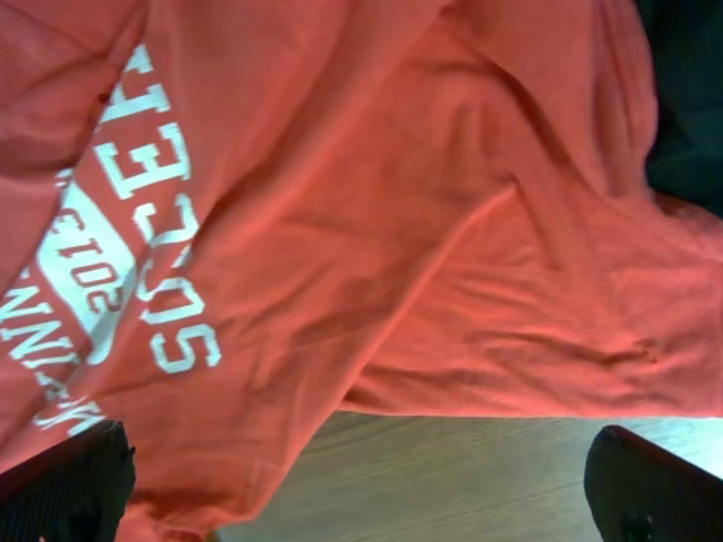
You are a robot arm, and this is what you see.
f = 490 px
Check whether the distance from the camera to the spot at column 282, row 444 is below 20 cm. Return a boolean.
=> False
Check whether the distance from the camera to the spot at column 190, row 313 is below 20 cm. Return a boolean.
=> False
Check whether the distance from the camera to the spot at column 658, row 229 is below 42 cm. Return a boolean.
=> True
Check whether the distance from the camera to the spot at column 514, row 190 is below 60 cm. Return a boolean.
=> True
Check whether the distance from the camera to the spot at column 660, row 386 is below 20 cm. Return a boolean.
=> False
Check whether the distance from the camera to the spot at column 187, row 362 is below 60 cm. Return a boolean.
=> True
